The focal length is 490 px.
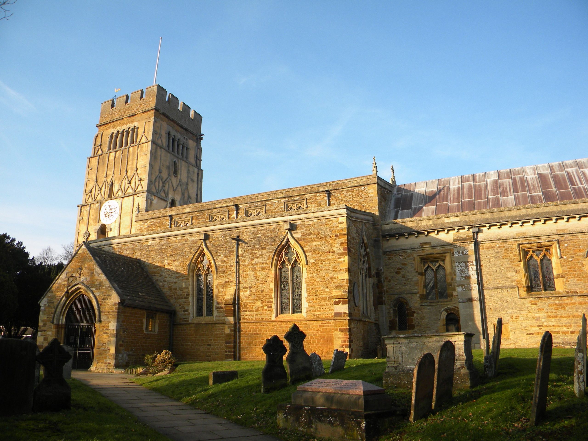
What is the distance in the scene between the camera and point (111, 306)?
20.2m

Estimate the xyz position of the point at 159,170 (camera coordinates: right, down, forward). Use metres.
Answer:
(-11.62, -4.30, 41.97)

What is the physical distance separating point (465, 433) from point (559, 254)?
15292 mm

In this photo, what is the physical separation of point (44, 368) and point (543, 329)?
18.4m

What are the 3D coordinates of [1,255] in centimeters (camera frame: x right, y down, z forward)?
(-1823, 215, 3025)

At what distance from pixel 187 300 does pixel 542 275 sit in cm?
1598

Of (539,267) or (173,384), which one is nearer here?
(173,384)

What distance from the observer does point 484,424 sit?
7.99m

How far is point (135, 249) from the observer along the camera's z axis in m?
25.8

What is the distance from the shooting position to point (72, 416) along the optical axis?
28.8 feet

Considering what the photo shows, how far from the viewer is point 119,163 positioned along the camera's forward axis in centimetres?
4231

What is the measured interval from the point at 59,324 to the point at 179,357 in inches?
216

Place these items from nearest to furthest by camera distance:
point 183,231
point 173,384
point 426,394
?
1. point 426,394
2. point 173,384
3. point 183,231

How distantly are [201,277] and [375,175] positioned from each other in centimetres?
1021

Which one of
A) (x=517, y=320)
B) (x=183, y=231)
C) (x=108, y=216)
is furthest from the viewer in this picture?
(x=108, y=216)

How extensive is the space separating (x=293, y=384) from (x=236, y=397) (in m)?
1.48

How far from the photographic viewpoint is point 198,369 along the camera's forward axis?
18.0m

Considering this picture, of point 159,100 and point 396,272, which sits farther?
point 159,100

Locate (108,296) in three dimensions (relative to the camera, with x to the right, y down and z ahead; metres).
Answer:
(-7.78, 3.19, 20.38)

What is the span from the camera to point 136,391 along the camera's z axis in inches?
558

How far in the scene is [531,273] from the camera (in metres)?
20.9

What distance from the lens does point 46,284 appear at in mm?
34625

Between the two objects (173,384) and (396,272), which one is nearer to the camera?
(173,384)
